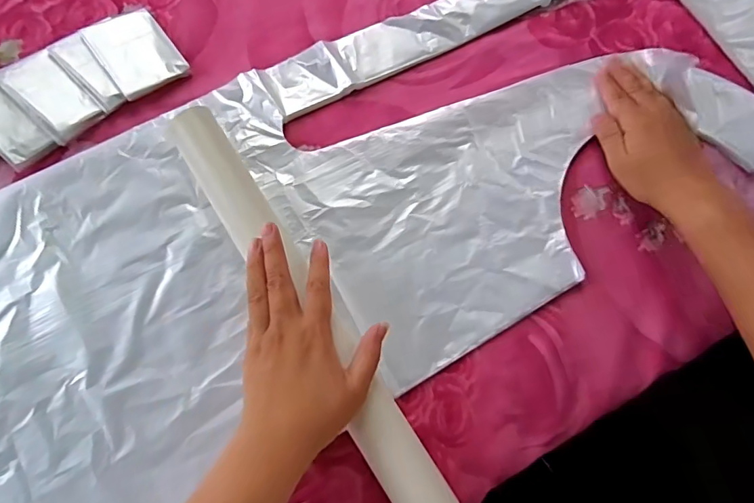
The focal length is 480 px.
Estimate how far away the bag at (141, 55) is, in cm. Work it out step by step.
Opposite edges: (110, 18), (161, 86)
Real size ≈ 8.0 cm
Apparent size = sqrt((161 - 110)^2 + (86 - 18)^2) = 85 px
Distance from the camera = focal length * real size / apparent size = 480 * 8.0 / 85 = 45.2 cm
